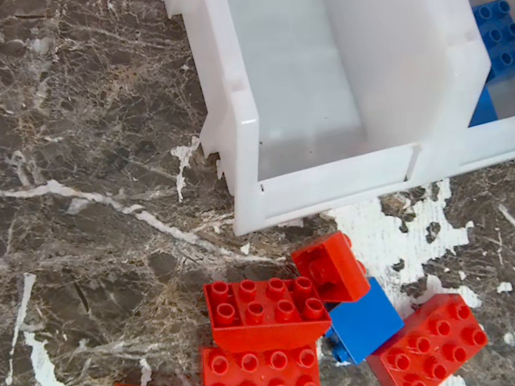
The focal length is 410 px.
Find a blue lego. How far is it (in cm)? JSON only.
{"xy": [367, 320], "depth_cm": 23.6}
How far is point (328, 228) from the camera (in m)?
0.259
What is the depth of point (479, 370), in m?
0.257
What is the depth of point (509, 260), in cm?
27.3
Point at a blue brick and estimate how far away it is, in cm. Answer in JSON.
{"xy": [510, 53], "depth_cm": 27.3}
